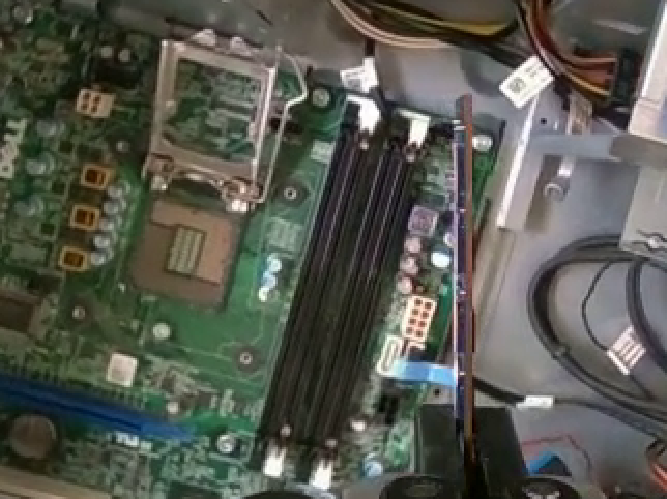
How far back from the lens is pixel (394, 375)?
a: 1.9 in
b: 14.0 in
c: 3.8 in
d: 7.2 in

b

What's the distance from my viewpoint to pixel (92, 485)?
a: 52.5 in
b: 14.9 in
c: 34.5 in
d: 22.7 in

b

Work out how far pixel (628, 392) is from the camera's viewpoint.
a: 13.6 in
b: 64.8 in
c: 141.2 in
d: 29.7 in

a

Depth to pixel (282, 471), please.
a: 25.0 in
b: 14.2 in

b

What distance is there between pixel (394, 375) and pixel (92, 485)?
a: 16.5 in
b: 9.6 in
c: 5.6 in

c

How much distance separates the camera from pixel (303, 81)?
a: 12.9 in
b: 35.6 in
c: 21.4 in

a

